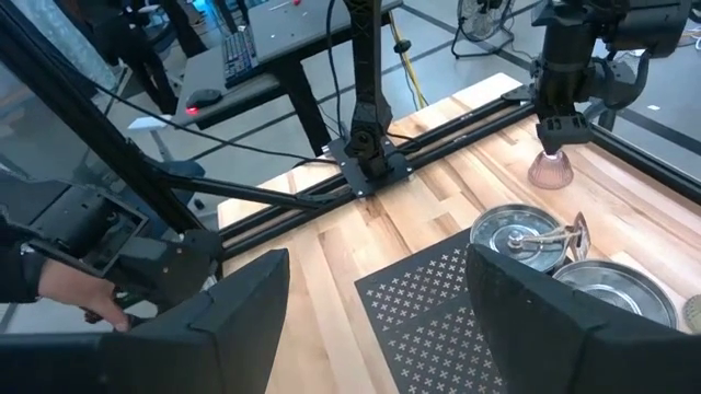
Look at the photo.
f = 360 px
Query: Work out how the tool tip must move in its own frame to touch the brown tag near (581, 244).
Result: 7.2 in to the right, 3.2 in down, 6.4 in forward
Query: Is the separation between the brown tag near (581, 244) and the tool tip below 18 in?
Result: yes
